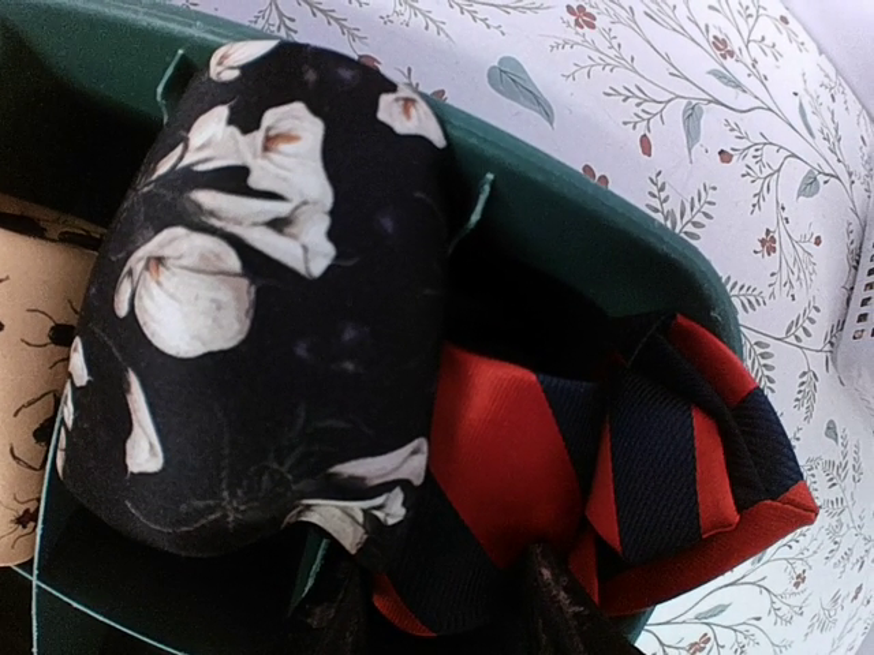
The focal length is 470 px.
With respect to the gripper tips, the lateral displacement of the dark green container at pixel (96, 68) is 70 mm left.
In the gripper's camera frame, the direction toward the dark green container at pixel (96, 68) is up.
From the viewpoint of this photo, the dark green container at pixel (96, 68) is 66 mm away.
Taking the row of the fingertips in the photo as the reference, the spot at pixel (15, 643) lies below it.
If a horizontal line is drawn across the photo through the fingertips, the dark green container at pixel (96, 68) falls above it.
